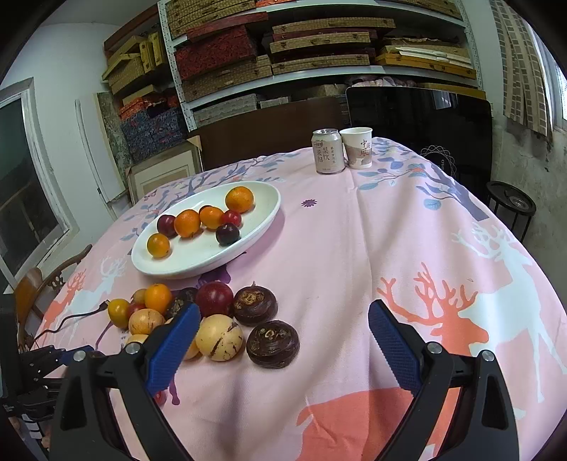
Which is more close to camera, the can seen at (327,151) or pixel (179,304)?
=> Pixel (179,304).
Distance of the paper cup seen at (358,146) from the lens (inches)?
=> 15.9in.
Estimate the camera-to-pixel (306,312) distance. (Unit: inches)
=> 7.6in.
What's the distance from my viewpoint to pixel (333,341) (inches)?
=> 6.3in.
